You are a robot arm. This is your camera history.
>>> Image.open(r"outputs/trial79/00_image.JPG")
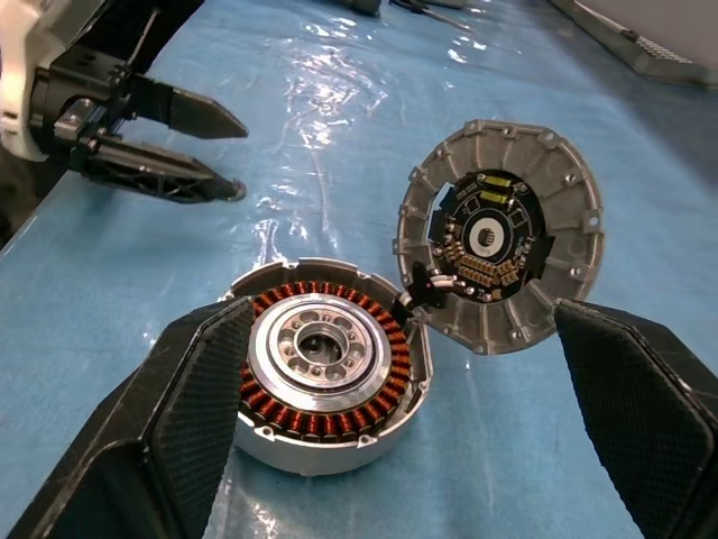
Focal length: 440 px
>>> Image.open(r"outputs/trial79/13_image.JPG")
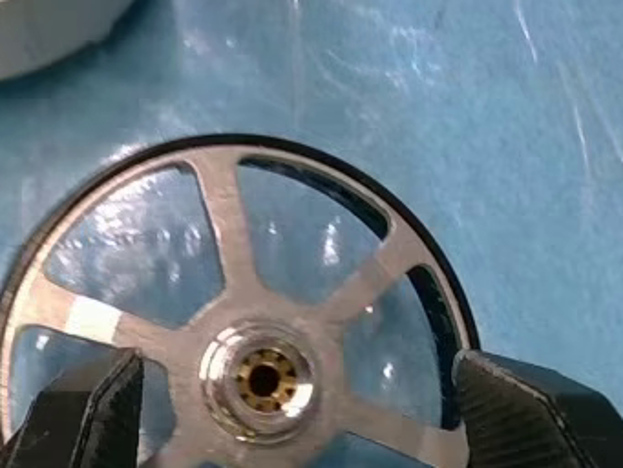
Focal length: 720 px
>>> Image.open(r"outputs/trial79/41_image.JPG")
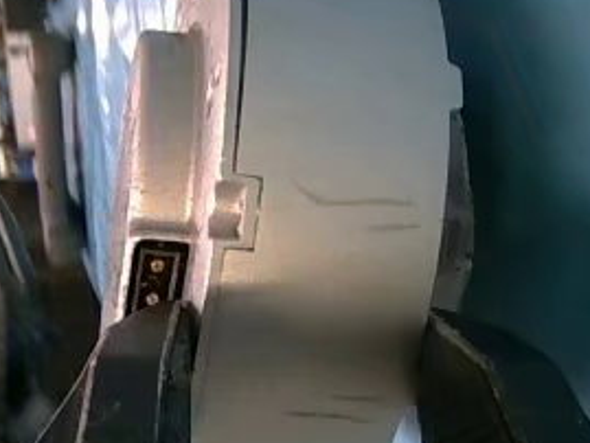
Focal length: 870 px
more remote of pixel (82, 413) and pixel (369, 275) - Pixel (369, 275)
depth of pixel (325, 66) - 93 mm
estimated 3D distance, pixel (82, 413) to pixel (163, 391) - 7 mm
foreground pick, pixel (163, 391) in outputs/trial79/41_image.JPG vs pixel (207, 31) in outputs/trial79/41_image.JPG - Pixel (163, 391) in outputs/trial79/41_image.JPG
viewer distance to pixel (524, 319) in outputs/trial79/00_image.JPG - 165 mm
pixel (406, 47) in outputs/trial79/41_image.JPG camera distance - 97 mm
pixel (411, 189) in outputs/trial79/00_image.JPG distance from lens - 205 mm
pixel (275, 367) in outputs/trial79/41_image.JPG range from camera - 96 mm
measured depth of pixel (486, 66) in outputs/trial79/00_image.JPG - 585 mm
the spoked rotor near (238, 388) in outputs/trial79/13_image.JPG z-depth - 106 mm
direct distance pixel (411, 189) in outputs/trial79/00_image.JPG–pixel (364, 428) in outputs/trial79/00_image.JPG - 107 mm
